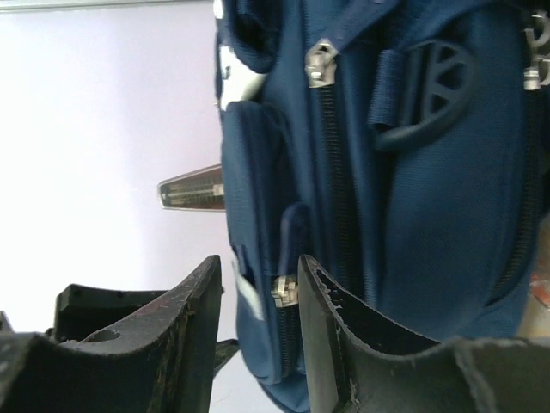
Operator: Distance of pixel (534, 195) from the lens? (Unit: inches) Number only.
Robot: 4.8
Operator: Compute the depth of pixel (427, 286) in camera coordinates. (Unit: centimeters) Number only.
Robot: 12.8
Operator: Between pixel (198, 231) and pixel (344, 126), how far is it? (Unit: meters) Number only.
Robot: 0.659
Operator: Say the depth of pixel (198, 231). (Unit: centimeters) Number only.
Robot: 76.9
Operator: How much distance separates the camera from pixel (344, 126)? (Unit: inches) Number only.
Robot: 5.6
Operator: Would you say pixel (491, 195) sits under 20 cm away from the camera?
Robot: Yes
